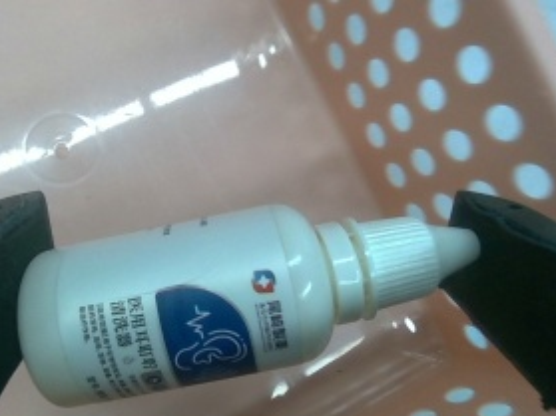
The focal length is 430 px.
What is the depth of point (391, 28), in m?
0.117
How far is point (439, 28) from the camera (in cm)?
10.3
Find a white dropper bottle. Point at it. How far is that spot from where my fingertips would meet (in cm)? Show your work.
Where the fingertips would meet: pixel (246, 220), depth ≈ 10.8 cm
White dropper bottle: pixel (202, 301), depth ≈ 7.1 cm
Ahead = object depth - fingertip depth = 7.1 - 10.8 = -3.7 cm
Right of the fingertips ≈ -0.9 cm
Down from the fingertips ≈ 1.5 cm
Total distance = √(ahead² + right² + down²) = √((-3.7)² + (-0.9)² + 1.5²) = 4.1 cm
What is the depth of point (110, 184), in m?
0.154
